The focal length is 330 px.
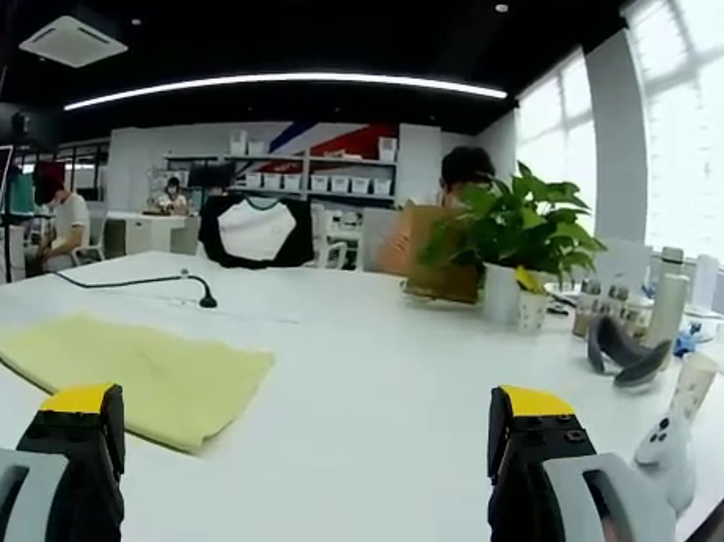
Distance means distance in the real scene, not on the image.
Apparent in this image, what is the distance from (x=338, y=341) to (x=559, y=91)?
3.56m

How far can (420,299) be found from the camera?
2.917 feet

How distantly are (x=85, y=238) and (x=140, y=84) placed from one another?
2957mm

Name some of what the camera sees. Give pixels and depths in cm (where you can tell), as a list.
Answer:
- white tabletop (358, 384): 41.3 cm
- black cable (146, 283)
- garment (131, 371): 32.6 cm
- potted plant (508, 242): 65.0 cm

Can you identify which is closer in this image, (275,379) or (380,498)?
(380,498)

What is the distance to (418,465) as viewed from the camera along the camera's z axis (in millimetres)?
264

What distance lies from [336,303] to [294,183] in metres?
4.68

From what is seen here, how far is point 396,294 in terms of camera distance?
92.0 cm

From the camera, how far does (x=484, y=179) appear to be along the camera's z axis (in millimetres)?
1190

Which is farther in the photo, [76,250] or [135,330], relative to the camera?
[76,250]

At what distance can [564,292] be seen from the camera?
1.04 meters

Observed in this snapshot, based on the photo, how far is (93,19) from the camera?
1.46 metres

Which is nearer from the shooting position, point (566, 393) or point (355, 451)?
point (355, 451)

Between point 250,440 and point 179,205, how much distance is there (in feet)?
15.12

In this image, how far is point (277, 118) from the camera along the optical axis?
5.10 m

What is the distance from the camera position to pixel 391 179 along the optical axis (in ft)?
16.67

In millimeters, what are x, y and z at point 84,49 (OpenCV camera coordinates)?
(-2607, -2130, 1787)

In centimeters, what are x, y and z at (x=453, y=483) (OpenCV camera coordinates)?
(8.7, 18.5, 24.0)
